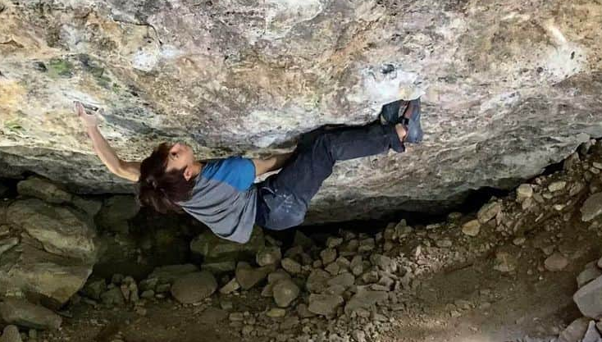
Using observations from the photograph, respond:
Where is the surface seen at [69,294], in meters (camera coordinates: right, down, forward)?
(-1.46, 0.78, 4.40)

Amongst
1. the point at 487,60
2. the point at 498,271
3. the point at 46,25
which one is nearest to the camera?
the point at 46,25

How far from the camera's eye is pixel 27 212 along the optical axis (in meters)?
4.53

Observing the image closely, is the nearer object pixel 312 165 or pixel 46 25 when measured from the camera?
pixel 46 25

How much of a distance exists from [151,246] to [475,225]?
2382 mm

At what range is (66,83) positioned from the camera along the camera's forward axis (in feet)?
9.50

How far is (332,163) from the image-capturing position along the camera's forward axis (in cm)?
332

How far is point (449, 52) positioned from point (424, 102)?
387 millimetres

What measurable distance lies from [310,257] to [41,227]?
6.00 ft

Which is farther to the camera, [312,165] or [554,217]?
[554,217]

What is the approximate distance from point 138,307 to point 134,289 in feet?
0.51

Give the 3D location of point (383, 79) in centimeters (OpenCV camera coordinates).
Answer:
(34, -38, 293)

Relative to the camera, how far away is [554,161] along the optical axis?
438 cm

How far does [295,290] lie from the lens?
15.1ft

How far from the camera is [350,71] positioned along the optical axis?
288 centimetres

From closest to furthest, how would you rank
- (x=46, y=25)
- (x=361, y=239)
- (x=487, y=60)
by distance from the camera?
(x=46, y=25) < (x=487, y=60) < (x=361, y=239)

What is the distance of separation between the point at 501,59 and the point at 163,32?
1433mm

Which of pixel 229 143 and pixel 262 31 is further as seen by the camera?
pixel 229 143

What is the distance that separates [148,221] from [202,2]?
125 inches

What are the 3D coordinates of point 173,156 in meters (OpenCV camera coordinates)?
(-0.53, -0.06, 2.92)

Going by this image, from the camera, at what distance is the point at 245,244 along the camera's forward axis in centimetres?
515

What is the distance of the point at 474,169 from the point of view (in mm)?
4472

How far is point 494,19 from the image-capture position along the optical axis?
2.79 metres
